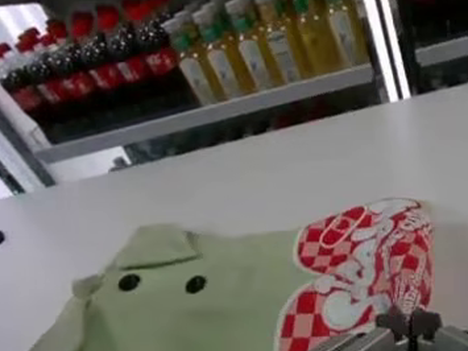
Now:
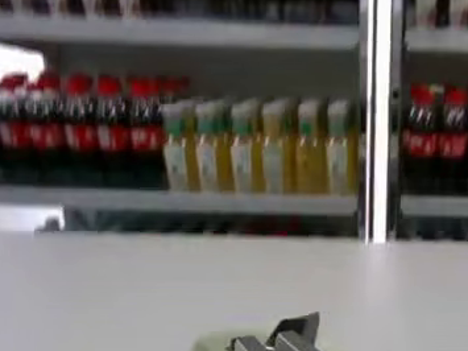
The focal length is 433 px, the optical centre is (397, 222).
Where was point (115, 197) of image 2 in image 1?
[158, 124]
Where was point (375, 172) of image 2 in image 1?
[379, 30]
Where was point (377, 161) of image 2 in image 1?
[383, 16]
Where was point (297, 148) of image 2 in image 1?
[299, 27]
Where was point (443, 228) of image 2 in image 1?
[466, 70]
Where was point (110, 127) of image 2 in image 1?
[126, 59]
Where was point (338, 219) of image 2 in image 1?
[361, 88]
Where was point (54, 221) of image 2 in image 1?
[120, 159]
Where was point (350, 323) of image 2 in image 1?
[364, 177]
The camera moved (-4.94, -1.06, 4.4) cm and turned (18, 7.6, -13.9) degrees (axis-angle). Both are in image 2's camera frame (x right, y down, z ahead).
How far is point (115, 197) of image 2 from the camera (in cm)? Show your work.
Match in image 1: (158, 124)
Lens distortion: small
With the camera's turn undone = (158, 124) rotated by (-18, -7.6, 13.9) degrees = (106, 195)
Parallax in x = 106 - 115 = -9 px, too small to triangulate
Depth ≈ 97.2 cm
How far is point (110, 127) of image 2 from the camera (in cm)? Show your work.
Match in image 1: (126, 59)
Lens distortion: small
With the camera's turn undone = (126, 59) rotated by (-18, -7.6, 13.9) degrees = (101, 128)
Parallax in x = 101 - 110 = -9 px, too small to triangulate
Depth ≈ 95.1 cm
